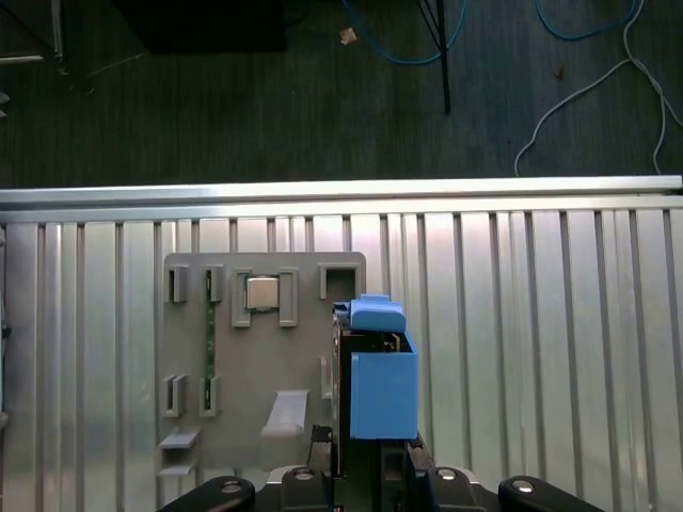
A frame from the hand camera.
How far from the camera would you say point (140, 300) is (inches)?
17.0 in from the camera.
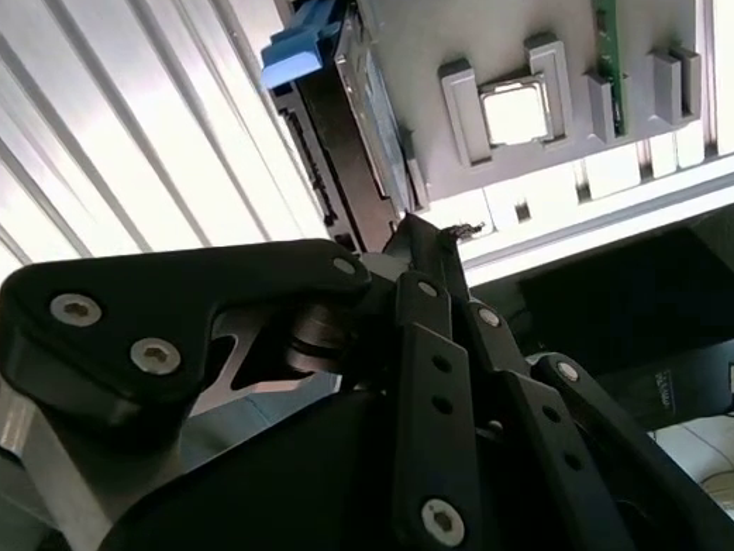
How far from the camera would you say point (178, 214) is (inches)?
14.0 in from the camera.
